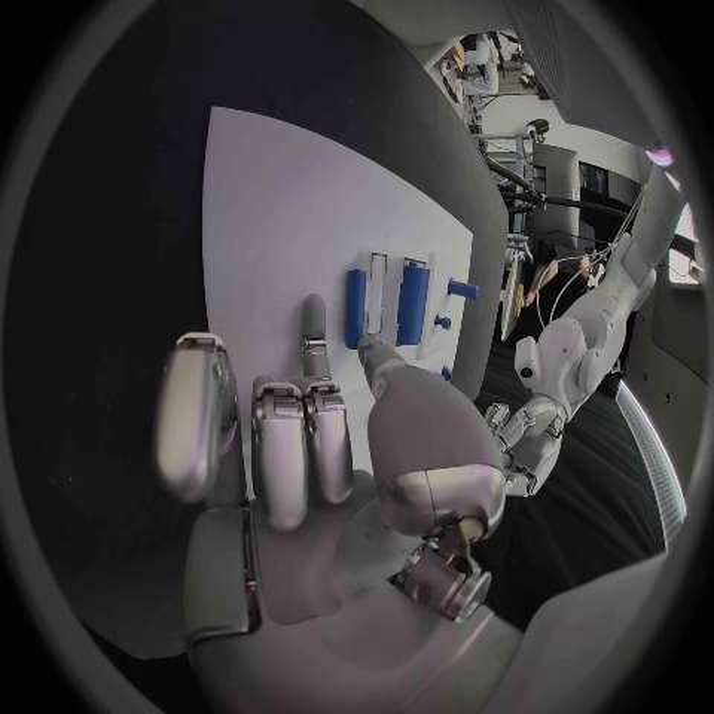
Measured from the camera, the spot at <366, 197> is 14.2 centimeters away.
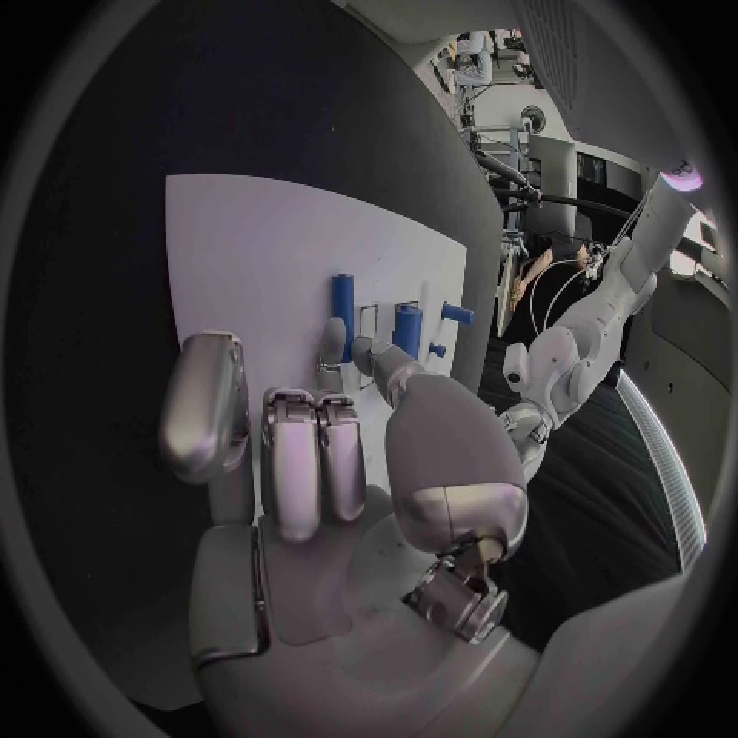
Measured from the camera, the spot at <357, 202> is 13.3 centimeters away.
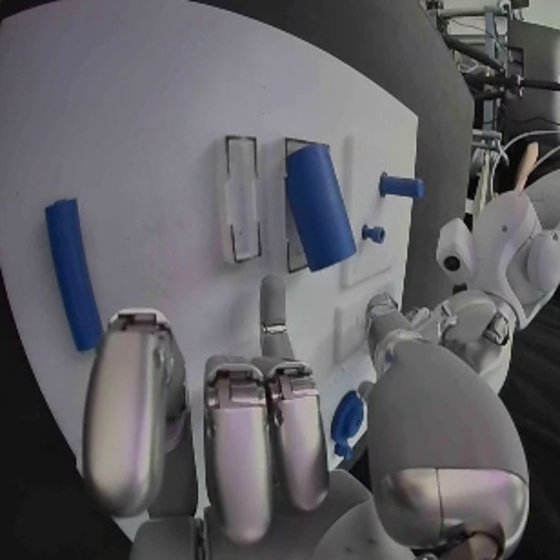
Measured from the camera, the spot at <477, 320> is 18.2 centimeters away.
